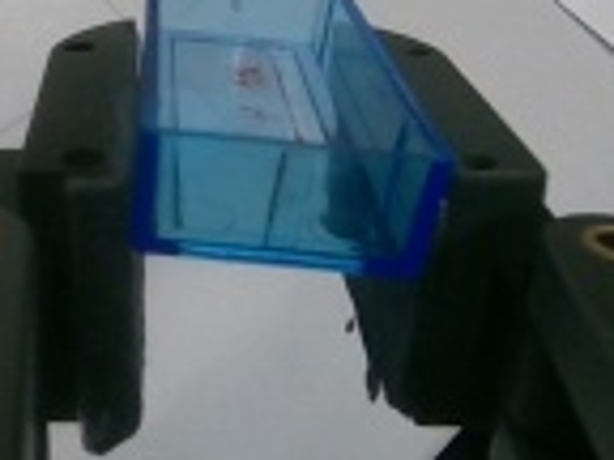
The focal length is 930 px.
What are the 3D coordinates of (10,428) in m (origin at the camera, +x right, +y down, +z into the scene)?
(-0.019, 0.013, 0.059)

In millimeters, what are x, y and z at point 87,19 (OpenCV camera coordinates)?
(-50, -48, 206)

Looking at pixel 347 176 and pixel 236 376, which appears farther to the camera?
pixel 236 376

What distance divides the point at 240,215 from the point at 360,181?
0.012 m

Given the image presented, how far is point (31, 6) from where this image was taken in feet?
0.662

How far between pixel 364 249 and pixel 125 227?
0.077 ft

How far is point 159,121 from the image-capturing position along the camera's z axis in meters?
0.088

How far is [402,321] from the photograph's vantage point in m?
0.097

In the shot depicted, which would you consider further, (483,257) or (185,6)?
(185,6)

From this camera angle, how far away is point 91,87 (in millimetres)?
103

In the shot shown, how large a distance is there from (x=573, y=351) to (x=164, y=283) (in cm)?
11.9

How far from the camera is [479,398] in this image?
9.8 cm

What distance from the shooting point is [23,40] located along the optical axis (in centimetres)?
19.8

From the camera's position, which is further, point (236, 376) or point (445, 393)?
point (236, 376)

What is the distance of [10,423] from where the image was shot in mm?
59

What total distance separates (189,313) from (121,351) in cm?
9.5

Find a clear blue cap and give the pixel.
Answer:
(283, 129)

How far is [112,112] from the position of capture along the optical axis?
0.317 feet
